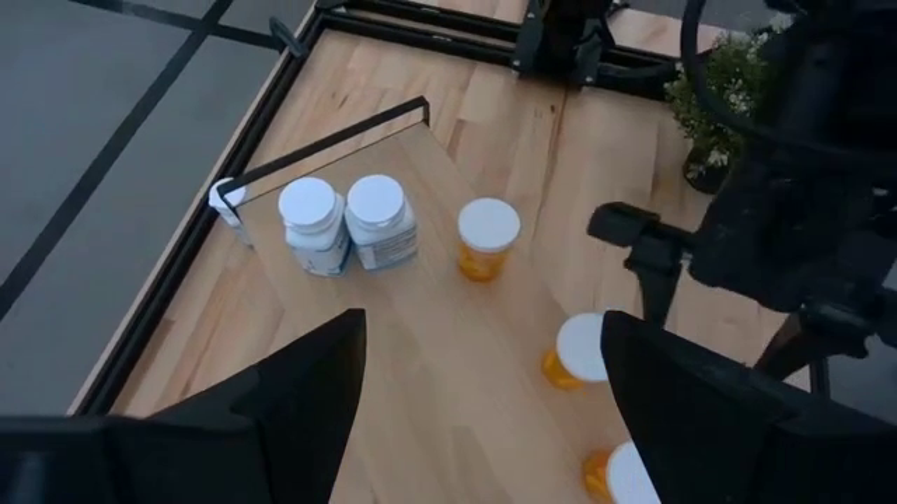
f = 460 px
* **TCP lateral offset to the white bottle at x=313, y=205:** Left 107mm
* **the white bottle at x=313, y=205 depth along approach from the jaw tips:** 210mm
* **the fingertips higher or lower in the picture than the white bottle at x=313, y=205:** Lower
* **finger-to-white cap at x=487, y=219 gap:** 225mm
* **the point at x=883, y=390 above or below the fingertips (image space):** Below
